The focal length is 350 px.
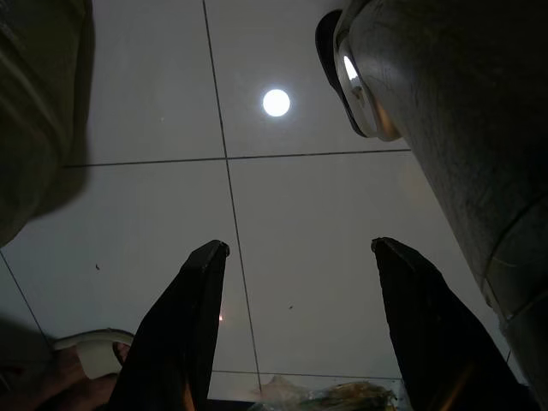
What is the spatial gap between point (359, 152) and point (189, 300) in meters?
0.59

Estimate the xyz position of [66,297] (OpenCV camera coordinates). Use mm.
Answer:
(-518, 238, 856)

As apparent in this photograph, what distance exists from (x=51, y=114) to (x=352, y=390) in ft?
2.88

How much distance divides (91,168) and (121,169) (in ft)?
0.21

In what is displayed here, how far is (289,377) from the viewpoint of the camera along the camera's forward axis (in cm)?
88.0

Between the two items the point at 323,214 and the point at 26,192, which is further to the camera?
the point at 323,214

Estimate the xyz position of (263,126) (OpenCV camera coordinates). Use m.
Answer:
(-0.024, -0.136, 0.634)

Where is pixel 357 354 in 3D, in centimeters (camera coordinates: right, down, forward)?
(19.4, 36.8, 83.3)

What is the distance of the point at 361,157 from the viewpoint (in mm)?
640

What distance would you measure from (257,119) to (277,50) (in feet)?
0.40

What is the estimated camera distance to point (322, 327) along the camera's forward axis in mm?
810

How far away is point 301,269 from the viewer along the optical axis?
2.445 feet

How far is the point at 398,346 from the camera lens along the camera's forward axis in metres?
0.09

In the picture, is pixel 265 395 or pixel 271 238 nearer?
pixel 271 238

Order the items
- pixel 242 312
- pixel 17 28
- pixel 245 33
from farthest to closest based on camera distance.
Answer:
pixel 242 312 > pixel 245 33 > pixel 17 28

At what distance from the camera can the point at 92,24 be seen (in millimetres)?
582

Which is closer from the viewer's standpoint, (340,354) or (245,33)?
(245,33)

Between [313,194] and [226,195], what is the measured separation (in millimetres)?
172

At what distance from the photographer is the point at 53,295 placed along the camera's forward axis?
0.86 meters

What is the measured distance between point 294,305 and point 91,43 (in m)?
0.65

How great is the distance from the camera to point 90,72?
0.61 metres

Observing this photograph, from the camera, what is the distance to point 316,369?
2.830 ft

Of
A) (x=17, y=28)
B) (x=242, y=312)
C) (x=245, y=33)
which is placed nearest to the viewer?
(x=17, y=28)
